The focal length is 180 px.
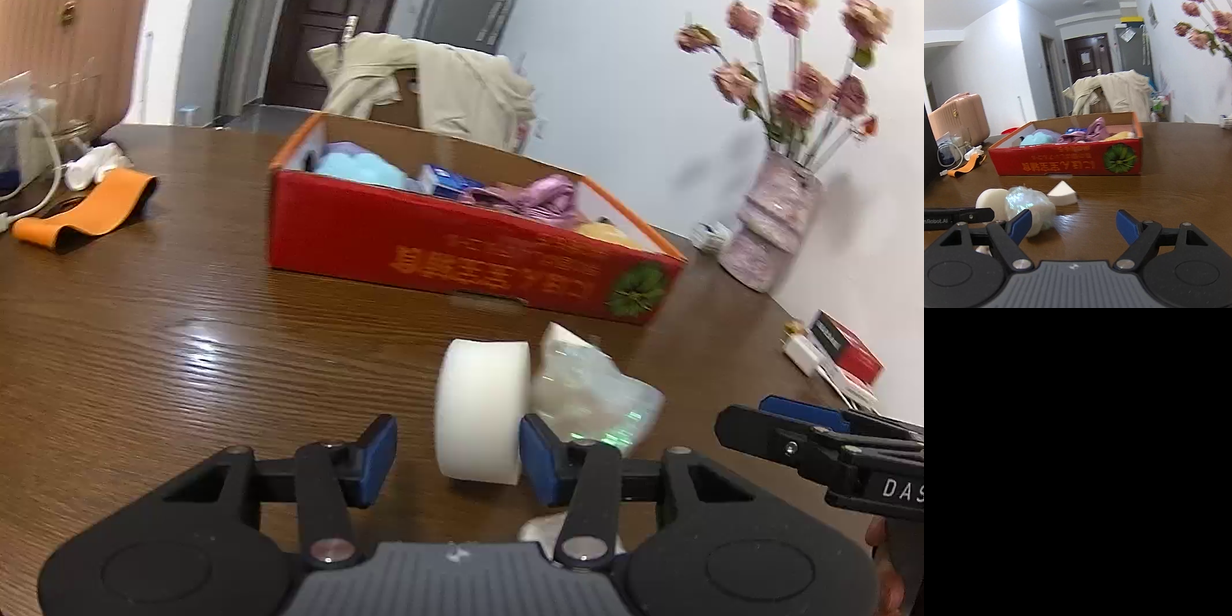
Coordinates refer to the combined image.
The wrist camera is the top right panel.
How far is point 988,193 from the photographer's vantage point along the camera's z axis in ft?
0.71

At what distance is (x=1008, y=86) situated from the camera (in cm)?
276.0

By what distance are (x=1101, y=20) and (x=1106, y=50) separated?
899 mm

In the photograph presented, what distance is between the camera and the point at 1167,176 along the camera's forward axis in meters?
0.29

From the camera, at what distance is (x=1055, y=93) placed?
3.94 metres

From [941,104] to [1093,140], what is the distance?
459.0 centimetres

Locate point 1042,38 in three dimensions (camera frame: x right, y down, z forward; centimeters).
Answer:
(-75.2, -250.5, 315.0)

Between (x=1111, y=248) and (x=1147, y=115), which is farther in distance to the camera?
(x=1147, y=115)

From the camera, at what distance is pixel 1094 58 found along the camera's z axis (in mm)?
4225

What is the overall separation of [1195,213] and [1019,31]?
3.19 metres

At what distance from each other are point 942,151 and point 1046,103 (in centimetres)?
291.1

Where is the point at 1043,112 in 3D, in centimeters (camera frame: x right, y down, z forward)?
(-64.0, -77.7, 318.7)

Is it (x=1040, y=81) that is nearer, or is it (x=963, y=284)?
(x=963, y=284)

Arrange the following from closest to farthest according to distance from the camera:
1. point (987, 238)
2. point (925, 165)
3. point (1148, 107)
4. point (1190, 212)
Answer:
point (987, 238)
point (1190, 212)
point (925, 165)
point (1148, 107)

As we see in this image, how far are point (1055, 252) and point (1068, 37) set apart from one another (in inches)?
202.17

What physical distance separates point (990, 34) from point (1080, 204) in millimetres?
3475

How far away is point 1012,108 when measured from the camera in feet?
9.64

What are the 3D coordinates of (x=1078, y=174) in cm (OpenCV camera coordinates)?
(0.0, 3.9, 33.8)

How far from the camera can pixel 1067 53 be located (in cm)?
432.7

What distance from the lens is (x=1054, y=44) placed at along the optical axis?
12.072 feet

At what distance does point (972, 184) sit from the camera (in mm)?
377

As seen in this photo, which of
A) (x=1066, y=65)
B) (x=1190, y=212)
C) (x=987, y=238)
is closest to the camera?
(x=987, y=238)

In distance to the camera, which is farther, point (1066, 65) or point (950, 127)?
point (1066, 65)
